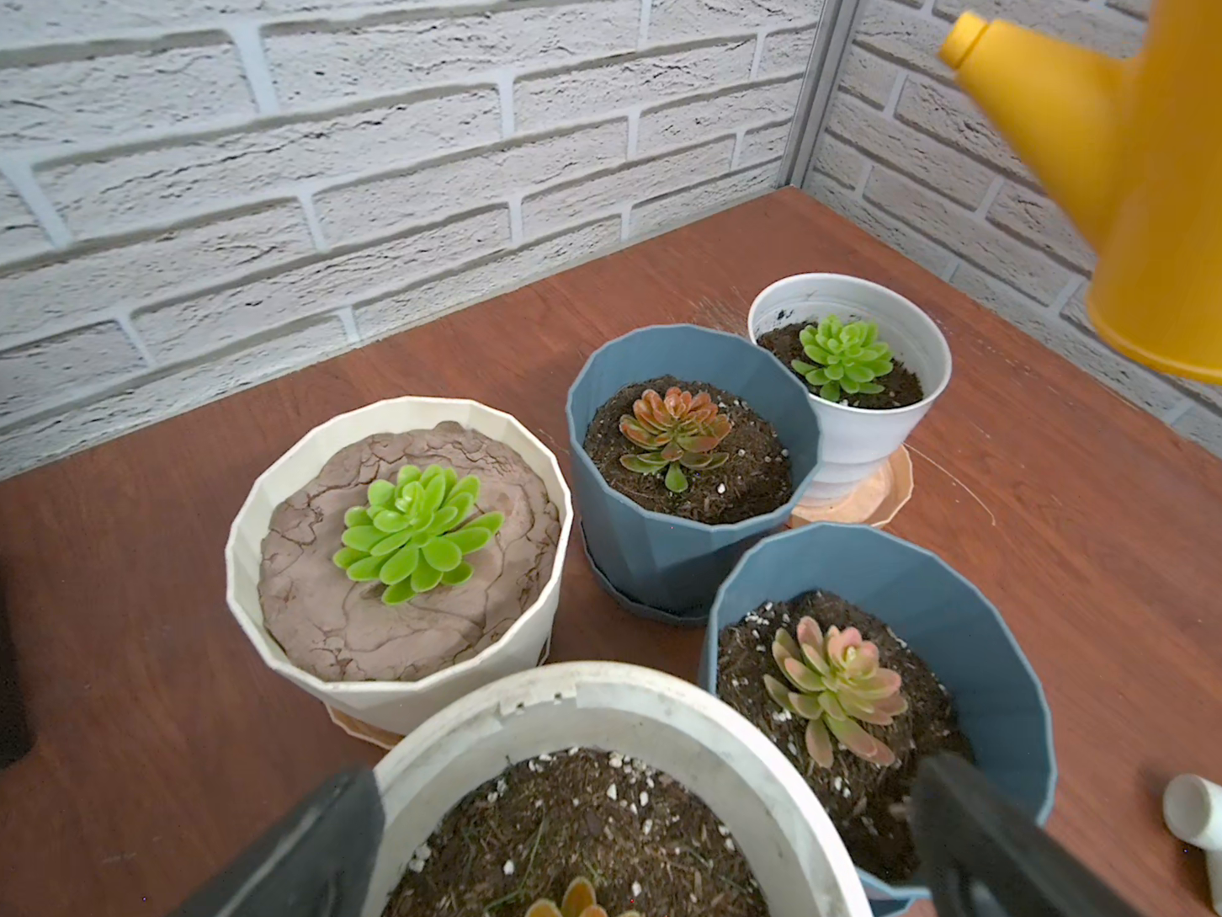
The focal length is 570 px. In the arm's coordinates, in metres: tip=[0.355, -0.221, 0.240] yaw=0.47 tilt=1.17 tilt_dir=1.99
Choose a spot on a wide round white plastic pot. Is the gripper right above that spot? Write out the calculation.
Wide round white plastic pot: pixel (391, 706)
Where the gripper would land: (600, 877)
Offset right in the picture ~ -0.084 m
Offset up in the picture ~ 0.049 m
Picture right, in the arm's axes = (cos(yaw), sin(yaw)) = (cos(0.47), sin(0.47)) = (0.892, 0.453)
Picture up, in the arm's axes = (-sin(yaw), cos(yaw)) = (-0.453, 0.892)
Move = offset right * picture right + offset up * picture up = -0.084 * (0.892, 0.453) + 0.049 * (-0.453, 0.892) = (-0.097, 0.006) m
Target = tip + move = (0.355, -0.221) + (-0.097, 0.006) = (0.258, -0.215) m
Distance to move = sqrt((-0.097)**2 + 0.006**2) = 0.097 m
Lined up (within 0.02 m)? 0.097 >= 0.02, so no
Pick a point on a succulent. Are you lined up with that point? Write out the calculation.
Succulent: pixel (408, 537)
Where the gripper would land: (600, 877)
Offset right in the picture ~ -0.090 m
Offset up in the picture ~ 0.108 m
Picture right, in the arm's axes = (cos(yaw), sin(yaw)) = (cos(0.47), sin(0.47)) = (0.892, 0.453)
Picture up, in the arm's axes = (-sin(yaw), cos(yaw)) = (-0.453, 0.892)
Move = offset right * picture right + offset up * picture up = -0.090 * (0.892, 0.453) + 0.108 * (-0.453, 0.892) = (-0.129, 0.056) m
Target = tip + move = (0.355, -0.221) + (-0.129, 0.056) = (0.226, -0.165) m
Distance to move = sqrt((-0.129)**2 + 0.056**2) = 0.141 m
Lined up (within 0.02 m)? 0.141 >= 0.02, so no
